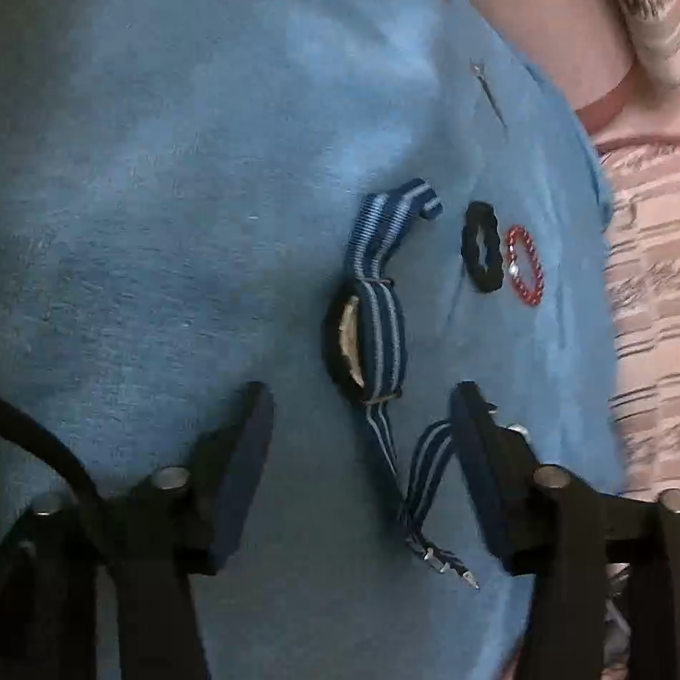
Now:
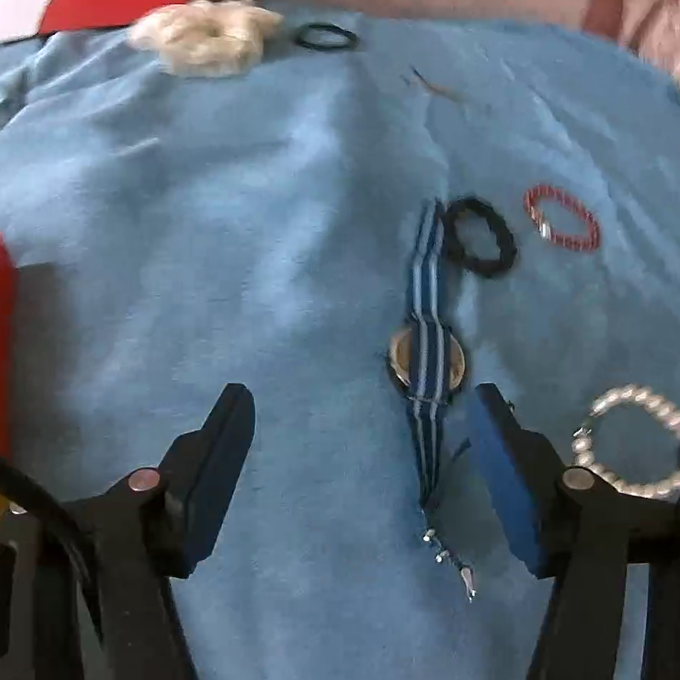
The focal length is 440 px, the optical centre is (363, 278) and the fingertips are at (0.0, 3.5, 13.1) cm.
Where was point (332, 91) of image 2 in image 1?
[429, 22]
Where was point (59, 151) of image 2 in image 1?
out of view
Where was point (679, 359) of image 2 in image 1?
[552, 430]
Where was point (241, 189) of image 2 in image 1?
[337, 53]
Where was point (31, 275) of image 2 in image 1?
out of view
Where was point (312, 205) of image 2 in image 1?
[400, 125]
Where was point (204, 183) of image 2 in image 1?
[304, 14]
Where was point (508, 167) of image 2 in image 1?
[508, 196]
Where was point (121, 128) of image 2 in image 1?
out of view
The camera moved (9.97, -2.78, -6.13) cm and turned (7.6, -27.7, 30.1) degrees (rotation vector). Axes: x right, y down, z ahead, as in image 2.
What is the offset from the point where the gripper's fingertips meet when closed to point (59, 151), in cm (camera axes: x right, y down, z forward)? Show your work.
In image 1: out of view, so can't triangulate
Depth ≈ 22.5 cm
Right of the camera ≈ -19.6 cm
Down from the camera ≈ -8.2 cm
Offset = (right, down, depth) - fingertips = (-19.6, -8.2, 22.5) - (0.0, 3.5, 13.1) = (-19.6, -11.7, 9.4) cm
Is that point where the fingertips would close? no
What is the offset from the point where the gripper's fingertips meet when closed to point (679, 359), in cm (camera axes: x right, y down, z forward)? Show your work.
In image 1: (552, 430)
Lens distortion: significant, but it mostly cancels in the depth
Without the rotation = (552, 430) rotated by (-7.6, 27.7, -30.1) degrees = (1041, 333)
Parallax in x = 1041 - 679 = 362 px
Pixels from centre = 1041 - 363 = 678 px
Depth = (focal length · move right - pixels from centre · move ahead) / parallax = (440 · 9.97 - 678 · (-6.13)) / 362 = (4386.8 - (-4156.14)) / 362 = 8542.94 / 362 = 23.6 cm
Right of the camera ≈ 21.3 cm
Down from the camera ≈ 5.4 cm
Offset = (right, down, depth) - fingertips = (21.3, 5.4, 23.6) - (0.0, 3.5, 13.1) = (21.3, 1.9, 10.5) cm
Is that point where the fingertips would close? no
